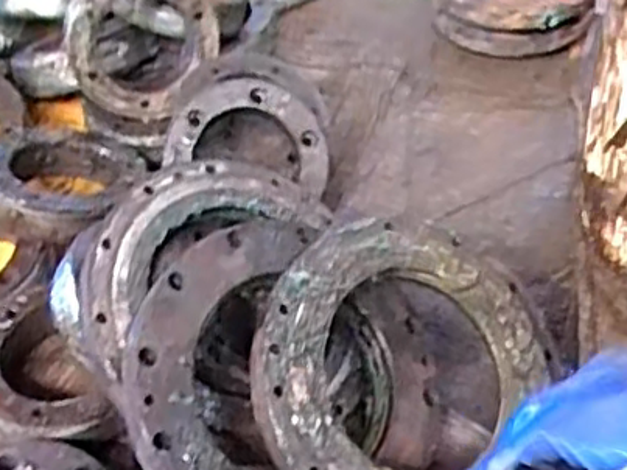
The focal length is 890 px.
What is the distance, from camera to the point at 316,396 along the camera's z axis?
0.617 m

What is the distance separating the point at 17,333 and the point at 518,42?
61.8 centimetres

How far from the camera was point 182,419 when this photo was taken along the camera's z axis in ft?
1.987

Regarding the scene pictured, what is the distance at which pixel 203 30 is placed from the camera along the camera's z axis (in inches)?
35.13

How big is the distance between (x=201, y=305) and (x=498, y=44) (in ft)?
1.799

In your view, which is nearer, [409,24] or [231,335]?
[231,335]

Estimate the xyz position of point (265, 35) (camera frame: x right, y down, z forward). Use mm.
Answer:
(-55, -228, 1013)

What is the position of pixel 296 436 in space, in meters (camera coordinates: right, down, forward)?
(-0.012, 0.137, 0.607)

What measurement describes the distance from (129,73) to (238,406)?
42.8 cm

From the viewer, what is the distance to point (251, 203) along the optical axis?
0.721 m

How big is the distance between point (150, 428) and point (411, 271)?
0.754 ft

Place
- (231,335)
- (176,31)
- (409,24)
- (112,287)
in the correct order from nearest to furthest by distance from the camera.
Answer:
(112,287), (231,335), (176,31), (409,24)

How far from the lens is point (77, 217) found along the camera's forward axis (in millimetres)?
804

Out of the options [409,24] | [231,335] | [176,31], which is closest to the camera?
[231,335]

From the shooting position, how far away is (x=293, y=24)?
1.095m

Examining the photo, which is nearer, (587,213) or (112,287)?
(112,287)

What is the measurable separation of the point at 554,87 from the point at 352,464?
54.5cm

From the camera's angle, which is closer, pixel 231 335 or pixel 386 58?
pixel 231 335

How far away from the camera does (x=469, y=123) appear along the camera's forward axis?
0.952 meters

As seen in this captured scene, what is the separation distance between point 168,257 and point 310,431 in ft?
0.589

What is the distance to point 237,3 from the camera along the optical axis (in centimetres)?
94.7

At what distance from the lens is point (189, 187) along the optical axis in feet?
2.301

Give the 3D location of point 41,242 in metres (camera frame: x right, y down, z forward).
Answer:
(-0.241, 0.006, 0.789)
